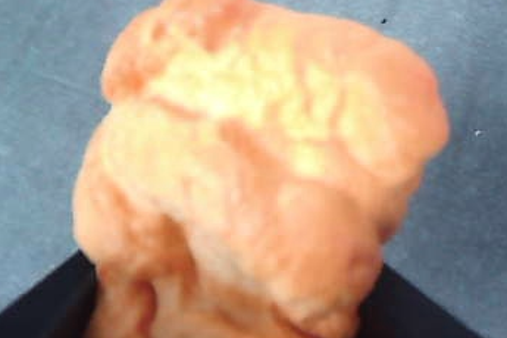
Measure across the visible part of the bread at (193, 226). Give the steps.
Real size ≈ 4.5 cm
Edges: (73, 198), (379, 271)
Size in the image = sqrt((379 - 73)^2 + (271 - 198)^2) = 315 px
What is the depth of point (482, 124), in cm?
26.5
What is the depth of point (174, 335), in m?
0.086
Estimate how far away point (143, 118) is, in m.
0.094
